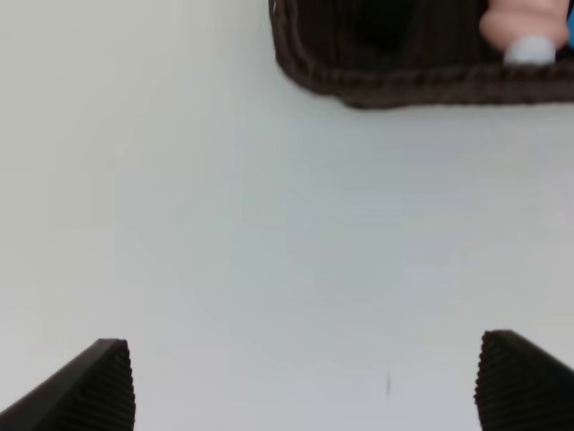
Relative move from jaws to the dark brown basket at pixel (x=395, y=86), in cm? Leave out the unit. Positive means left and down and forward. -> (-5.1, -2.8, 18.6)
